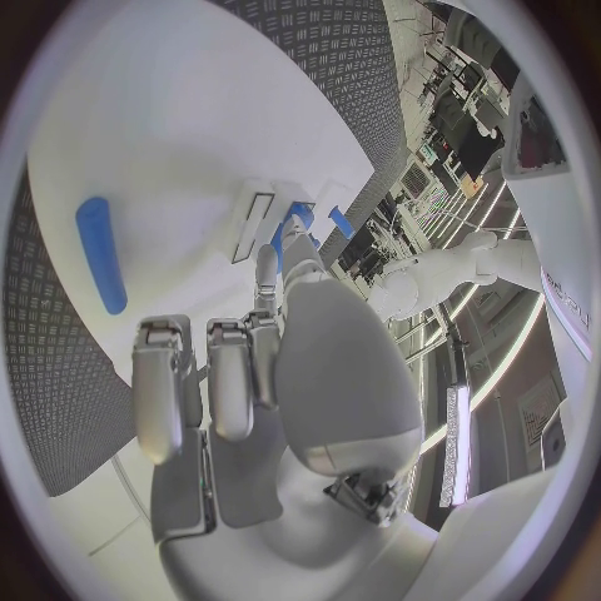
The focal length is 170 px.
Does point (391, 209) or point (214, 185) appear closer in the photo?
point (214, 185)

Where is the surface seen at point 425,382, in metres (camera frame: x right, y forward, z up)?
(1.716, 1.728, -0.875)

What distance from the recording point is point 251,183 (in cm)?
10.0

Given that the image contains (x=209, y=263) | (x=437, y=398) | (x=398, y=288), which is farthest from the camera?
(x=437, y=398)

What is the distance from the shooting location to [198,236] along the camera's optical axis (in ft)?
0.33

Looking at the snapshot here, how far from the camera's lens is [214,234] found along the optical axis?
0.366ft

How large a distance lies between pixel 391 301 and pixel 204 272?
0.35 meters

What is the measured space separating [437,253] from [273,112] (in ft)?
1.42

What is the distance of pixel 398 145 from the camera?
0.854 feet

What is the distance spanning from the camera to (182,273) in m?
0.11

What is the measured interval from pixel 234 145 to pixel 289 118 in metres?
0.04

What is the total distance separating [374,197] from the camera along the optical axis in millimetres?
433

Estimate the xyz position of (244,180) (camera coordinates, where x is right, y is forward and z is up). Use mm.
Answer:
(-33, 98, 63)

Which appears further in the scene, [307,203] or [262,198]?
[307,203]

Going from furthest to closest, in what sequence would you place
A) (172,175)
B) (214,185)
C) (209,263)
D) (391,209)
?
1. (391,209)
2. (209,263)
3. (214,185)
4. (172,175)

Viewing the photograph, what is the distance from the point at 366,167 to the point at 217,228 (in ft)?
0.81

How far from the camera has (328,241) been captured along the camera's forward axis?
15.78 inches

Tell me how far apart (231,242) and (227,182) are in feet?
0.14

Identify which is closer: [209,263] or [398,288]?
[209,263]

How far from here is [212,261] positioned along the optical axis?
0.13 meters

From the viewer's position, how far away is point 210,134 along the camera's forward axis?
6.1 centimetres

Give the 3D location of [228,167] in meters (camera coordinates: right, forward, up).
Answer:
(-0.039, 0.082, 0.062)

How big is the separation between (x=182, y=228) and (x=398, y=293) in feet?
1.24
